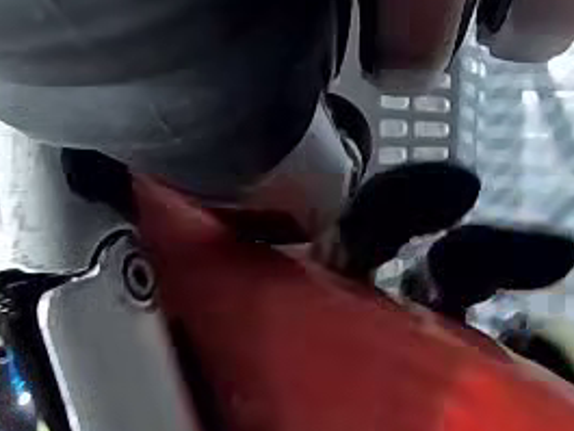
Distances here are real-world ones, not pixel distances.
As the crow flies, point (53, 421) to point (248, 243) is 0.050m.
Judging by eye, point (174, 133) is 0.079m from the camera.
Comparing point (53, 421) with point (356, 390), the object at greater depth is point (356, 390).
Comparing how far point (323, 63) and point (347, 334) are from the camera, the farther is point (347, 334).
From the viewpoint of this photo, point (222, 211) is 0.127m away.
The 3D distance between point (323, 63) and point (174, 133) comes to 0.022m.
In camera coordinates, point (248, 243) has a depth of 0.132m.
